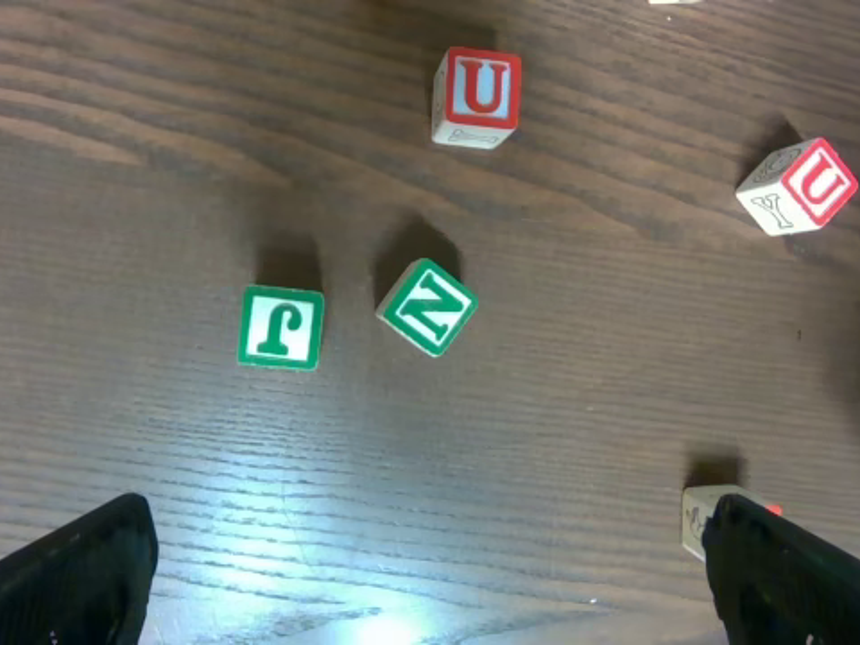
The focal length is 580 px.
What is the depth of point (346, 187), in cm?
25.3
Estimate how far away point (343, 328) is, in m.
0.255
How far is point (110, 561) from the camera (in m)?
0.085
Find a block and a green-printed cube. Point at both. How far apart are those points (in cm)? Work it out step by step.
Block: at (798, 189), depth ≈ 25.4 cm
Green-printed cube: at (427, 307), depth ≈ 22.9 cm
Difference across the image ≈ 17.2 cm
Depth difference = 25.4 − 22.9 = 2.5 cm
Total distance = √(difference across the image² + depth difference²) = √(17.2² + 2.5²) = 17.4 cm
